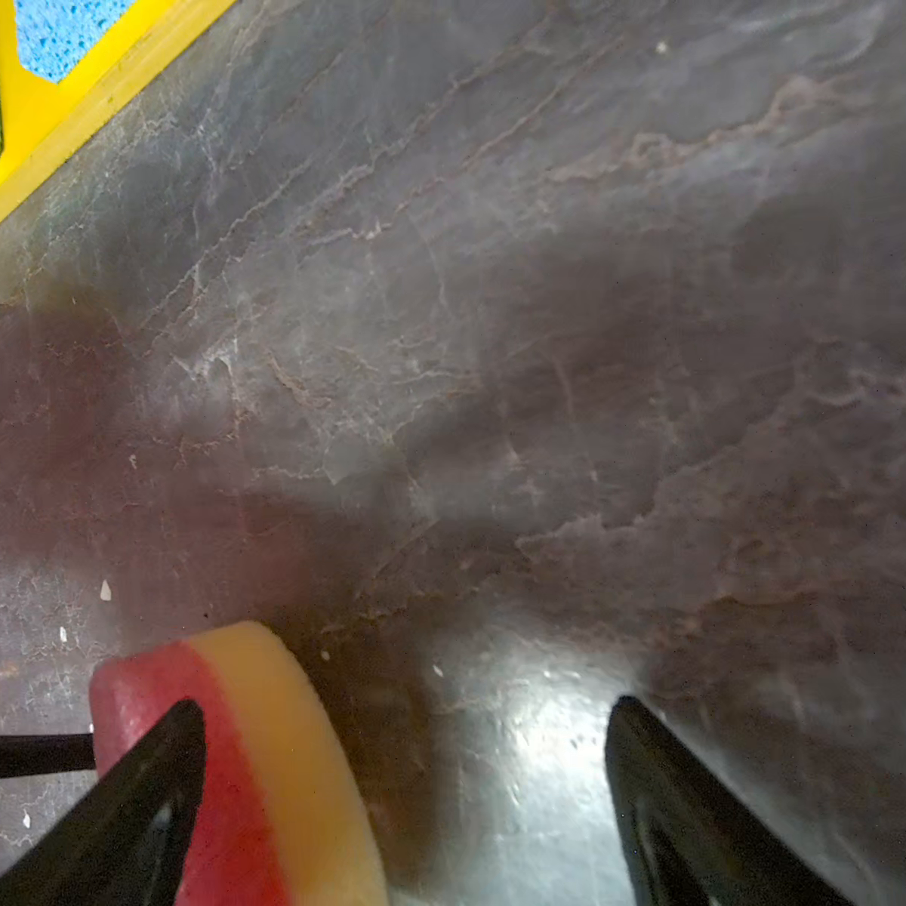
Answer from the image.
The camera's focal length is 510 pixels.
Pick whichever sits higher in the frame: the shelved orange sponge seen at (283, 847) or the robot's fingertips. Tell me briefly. In the frame, the robot's fingertips appear higher than the shelved orange sponge seen at (283, 847).
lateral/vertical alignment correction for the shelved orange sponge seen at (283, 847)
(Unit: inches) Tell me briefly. Translate 0.9 inches left and 1.2 inches down.
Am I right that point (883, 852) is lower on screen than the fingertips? Yes.
